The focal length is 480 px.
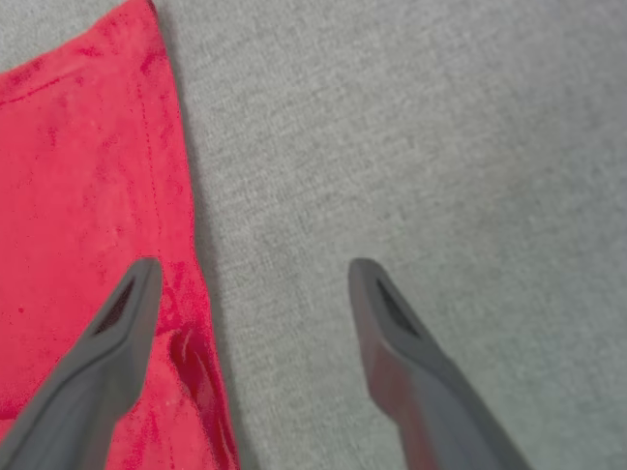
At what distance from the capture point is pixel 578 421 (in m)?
0.13

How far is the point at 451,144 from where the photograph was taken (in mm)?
144

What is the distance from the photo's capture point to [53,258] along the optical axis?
16.0cm

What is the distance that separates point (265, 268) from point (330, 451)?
0.06m

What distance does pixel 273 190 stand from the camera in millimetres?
152

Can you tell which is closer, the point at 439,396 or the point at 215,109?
the point at 439,396

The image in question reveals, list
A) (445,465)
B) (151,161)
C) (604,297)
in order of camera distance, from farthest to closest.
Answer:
(151,161) → (604,297) → (445,465)

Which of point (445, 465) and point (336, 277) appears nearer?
point (445, 465)

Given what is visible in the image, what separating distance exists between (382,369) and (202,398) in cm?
7.6

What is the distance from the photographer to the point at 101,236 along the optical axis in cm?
15.7

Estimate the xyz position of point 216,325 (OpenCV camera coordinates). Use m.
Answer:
(-0.032, 0.029, 0.150)

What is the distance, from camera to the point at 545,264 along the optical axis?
13.7 cm

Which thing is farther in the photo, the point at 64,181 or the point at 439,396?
the point at 64,181

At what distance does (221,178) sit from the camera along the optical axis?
15.6 cm

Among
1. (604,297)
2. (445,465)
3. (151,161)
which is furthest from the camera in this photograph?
(151,161)

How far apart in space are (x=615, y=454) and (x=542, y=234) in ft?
0.20

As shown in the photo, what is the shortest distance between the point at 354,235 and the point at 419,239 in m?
0.02

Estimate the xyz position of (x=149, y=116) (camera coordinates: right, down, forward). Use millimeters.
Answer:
(-57, -41, 158)

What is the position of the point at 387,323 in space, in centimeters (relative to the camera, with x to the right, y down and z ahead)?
(1.3, 1.6, 8.7)

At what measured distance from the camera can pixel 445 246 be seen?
0.14m

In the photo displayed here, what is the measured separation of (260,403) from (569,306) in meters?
0.09

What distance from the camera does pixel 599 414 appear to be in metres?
0.13

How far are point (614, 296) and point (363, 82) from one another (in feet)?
0.30
